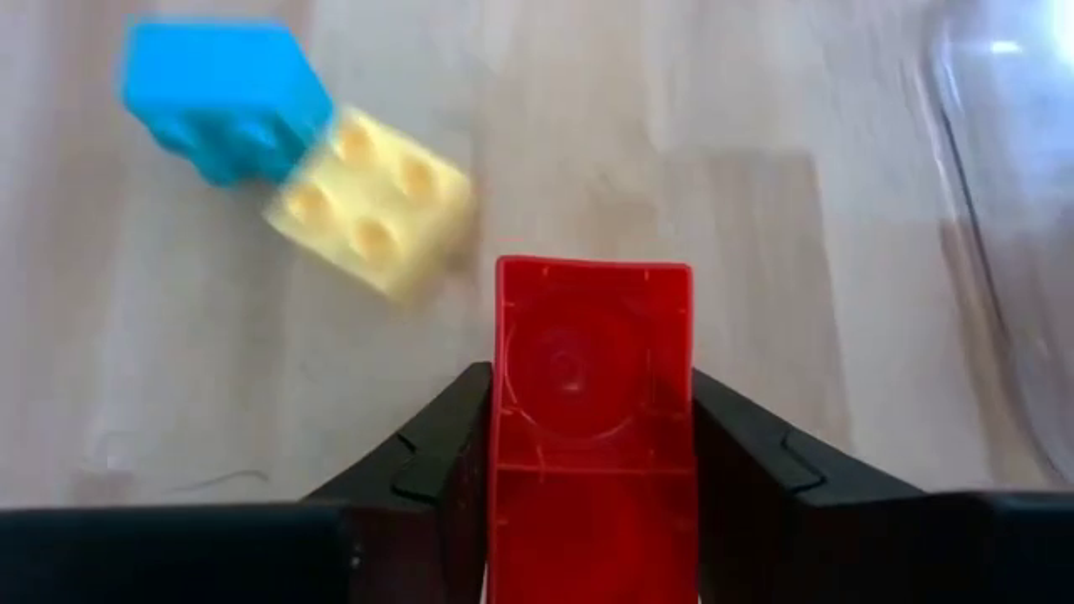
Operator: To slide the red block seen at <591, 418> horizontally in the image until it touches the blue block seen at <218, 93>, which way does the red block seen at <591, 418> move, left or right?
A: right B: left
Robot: B
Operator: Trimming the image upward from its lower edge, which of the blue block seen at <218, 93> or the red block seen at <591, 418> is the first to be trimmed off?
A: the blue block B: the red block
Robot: B
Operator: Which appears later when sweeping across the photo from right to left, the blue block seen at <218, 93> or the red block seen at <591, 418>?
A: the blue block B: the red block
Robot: A
